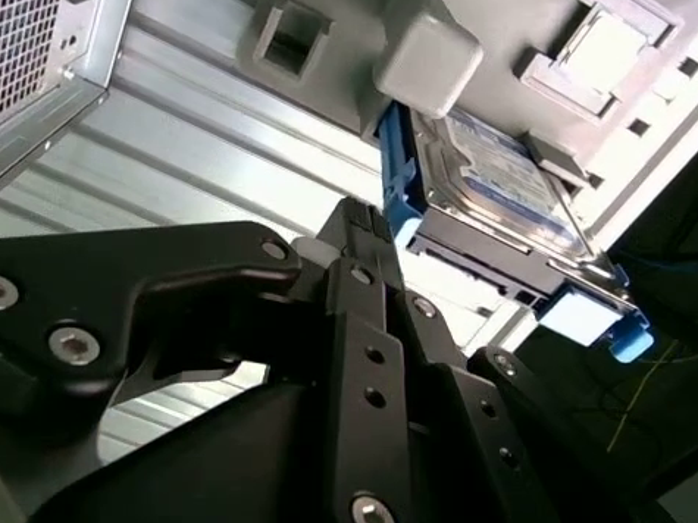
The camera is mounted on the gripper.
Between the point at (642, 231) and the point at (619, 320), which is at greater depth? The point at (642, 231).
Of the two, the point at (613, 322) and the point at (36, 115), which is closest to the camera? The point at (613, 322).
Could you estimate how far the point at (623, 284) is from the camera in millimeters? About 249 mm.
